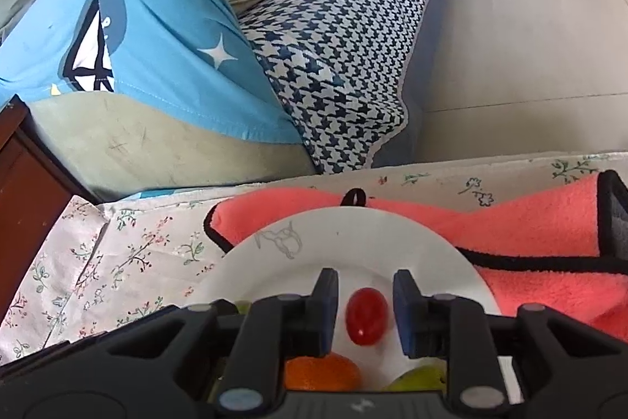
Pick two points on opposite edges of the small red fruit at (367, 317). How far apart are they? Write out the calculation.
True size: about 2.8 cm
Opposite edges: (367, 287), (367, 346)
Apparent size = 346 - 287 = 59 px
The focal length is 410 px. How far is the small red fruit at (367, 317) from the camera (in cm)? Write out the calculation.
Depth = focal length * true size / apparent size = 410 * 2.8 / 59 = 19.5 cm
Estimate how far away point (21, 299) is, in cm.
31.4
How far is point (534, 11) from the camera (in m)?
0.923
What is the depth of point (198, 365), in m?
0.072
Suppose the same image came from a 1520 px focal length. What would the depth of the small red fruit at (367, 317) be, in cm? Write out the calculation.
Depth = focal length * true size / apparent size = 1520 * 2.8 / 59 = 72.1 cm
